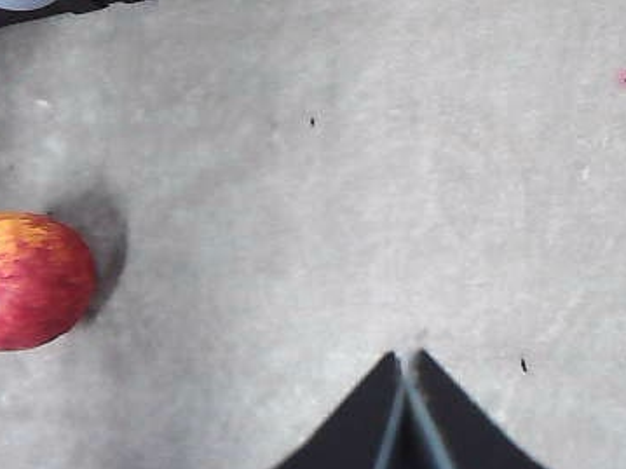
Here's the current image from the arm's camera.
Would you say the apple is left or right of the gripper? Answer: left
How far in front of the tool tip does the apple sit along the gripper's axis, ignoring sideways offset? Round it. Say it as you would aloud. Answer: twenty-five centimetres
